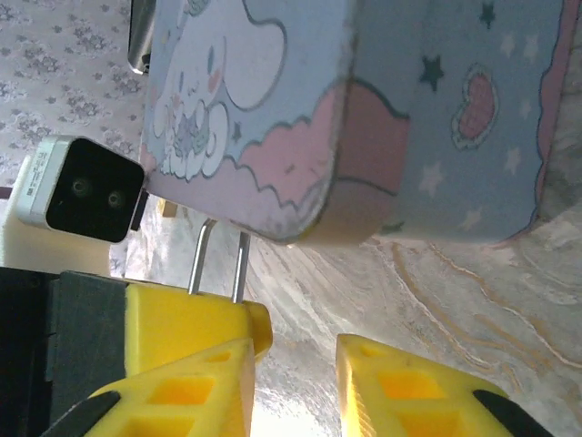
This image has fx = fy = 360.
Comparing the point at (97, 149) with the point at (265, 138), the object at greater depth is the point at (97, 149).
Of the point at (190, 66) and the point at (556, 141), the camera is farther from the point at (190, 66).
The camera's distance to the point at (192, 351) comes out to 107mm.
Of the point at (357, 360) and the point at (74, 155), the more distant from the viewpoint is the point at (74, 155).
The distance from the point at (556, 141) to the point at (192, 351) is 118mm.
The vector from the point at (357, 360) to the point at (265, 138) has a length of 50mm.
